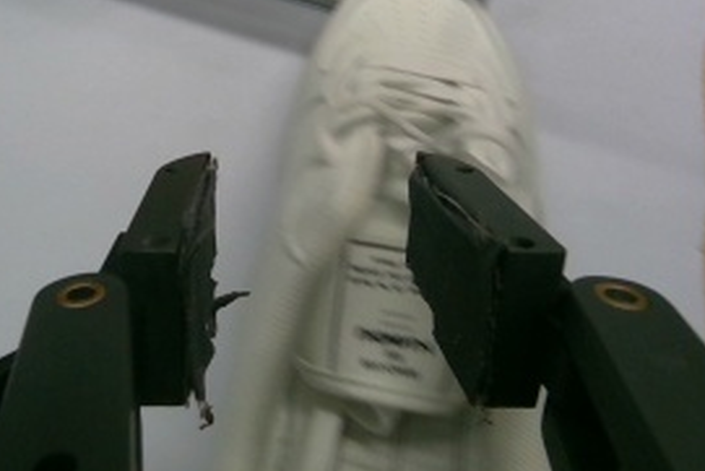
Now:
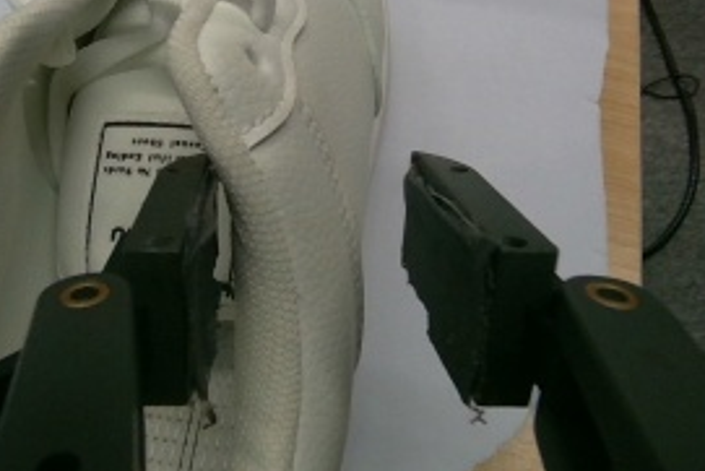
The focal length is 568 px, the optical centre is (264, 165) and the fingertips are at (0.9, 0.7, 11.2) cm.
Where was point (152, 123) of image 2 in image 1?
[385, 246]
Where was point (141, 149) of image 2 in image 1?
[379, 266]
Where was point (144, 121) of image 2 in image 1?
[379, 243]
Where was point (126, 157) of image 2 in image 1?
[366, 271]
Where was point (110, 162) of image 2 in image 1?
[353, 274]
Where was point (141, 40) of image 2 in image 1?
[383, 179]
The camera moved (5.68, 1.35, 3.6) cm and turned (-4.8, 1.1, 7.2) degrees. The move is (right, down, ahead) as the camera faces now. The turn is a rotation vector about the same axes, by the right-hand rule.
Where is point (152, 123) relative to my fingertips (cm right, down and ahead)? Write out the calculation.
Match in image 1: (385, 246)
Lens distortion: small
With the camera's turn undone = (385, 246) rotated by (4.8, -1.1, -7.2) degrees = (379, 183)
Shift in x = 379 - 152 = 227 px
Pixels from centre = 379 - 264 = 115 px
Depth = (focal length * move right - pixels from centre * move ahead) / shift = (568 * 5.68 - 115 * 3.6) / 227 = (3226.24 - 414) / 227 = 2812.24 / 227 = 12.4 cm
Right of the camera = (x - centre x) * depth / focal length = (152 - 264) * 12.4 / 568 = -2.4 cm
Down from the camera = (y - centre y) * depth / focal length = (123 - 165) * 12.4 / 568 = -0.9 cm
From the fingertips = (right, down, depth) - fingertips = (-2.4, -0.9, 12.4) - (0.9, 0.7, 11.2) = (-3.3, -1.6, 1.2) cm
If I closed now, would that point be between the fingertips? no
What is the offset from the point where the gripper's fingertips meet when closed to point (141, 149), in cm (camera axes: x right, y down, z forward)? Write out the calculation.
Match in image 1: (379, 266)
Lens distortion: small
With the camera's turn undone = (379, 266) rotated by (4.8, -1.1, -7.2) degrees = (375, 203)
Shift in x = 375 - 141 = 234 px
Pixels from centre = 375 - 264 = 111 px
Depth = (focal length * move right - pixels from centre * move ahead) / shift = (568 * 5.68 - 111 * 3.6) / 234 = (3226.24 - 399.6) / 234 = 2826.64 / 234 = 12.1 cm
Right of the camera = (x - centre x) * depth / focal length = (141 - 264) * 12.1 / 568 = -2.6 cm
Down from the camera = (y - centre y) * depth / focal length = (149 - 165) * 12.1 / 568 = -0.3 cm
From the fingertips = (right, down, depth) - fingertips = (-2.6, -0.3, 12.1) - (0.9, 0.7, 11.2) = (-3.5, -1.0, 0.9) cm
If I closed now, would that point be between the fingertips? maybe
